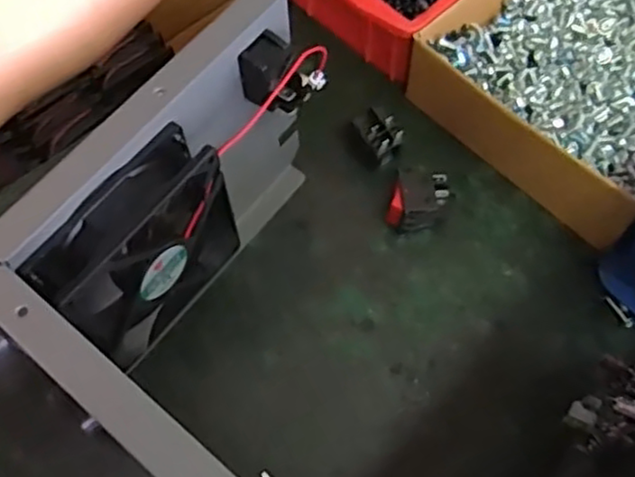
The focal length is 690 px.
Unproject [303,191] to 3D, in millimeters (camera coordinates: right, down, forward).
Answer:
(-9, -29, 422)

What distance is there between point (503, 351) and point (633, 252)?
8.5cm

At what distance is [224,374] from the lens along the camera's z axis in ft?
1.203

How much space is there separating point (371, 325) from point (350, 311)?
0.046 ft

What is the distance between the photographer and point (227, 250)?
14.53 inches

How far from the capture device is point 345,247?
40.6 cm

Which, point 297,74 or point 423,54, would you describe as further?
point 423,54

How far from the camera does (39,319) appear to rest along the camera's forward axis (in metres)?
0.227

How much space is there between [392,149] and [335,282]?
91mm

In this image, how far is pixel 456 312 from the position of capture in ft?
1.264

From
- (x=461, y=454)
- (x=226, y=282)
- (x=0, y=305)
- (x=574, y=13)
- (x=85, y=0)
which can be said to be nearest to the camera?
(x=0, y=305)

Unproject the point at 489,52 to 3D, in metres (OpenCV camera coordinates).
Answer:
(0.105, -0.113, 0.423)

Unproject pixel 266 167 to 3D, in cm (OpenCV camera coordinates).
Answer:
(-3.0, -4.2, 40.8)

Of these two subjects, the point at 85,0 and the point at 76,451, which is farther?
the point at 76,451

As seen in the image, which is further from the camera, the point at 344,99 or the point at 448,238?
the point at 344,99

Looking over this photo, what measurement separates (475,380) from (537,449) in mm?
45

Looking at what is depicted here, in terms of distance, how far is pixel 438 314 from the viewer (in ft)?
1.263

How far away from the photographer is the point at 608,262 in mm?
379

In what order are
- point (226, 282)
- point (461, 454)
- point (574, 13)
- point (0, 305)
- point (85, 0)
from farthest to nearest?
point (574, 13), point (226, 282), point (461, 454), point (85, 0), point (0, 305)

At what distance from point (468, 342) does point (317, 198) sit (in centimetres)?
12.3

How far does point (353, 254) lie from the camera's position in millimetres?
404

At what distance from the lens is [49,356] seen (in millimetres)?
220

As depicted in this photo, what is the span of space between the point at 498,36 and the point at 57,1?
0.262 metres
